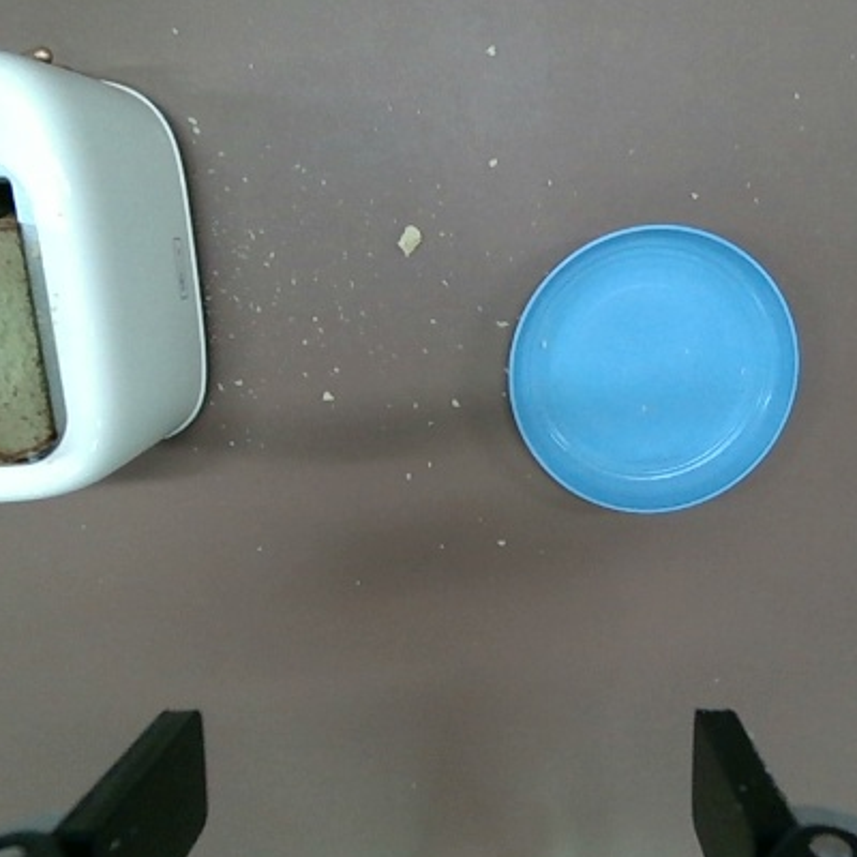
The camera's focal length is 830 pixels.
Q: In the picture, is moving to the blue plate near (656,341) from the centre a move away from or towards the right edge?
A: towards
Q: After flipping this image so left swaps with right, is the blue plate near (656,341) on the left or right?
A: left
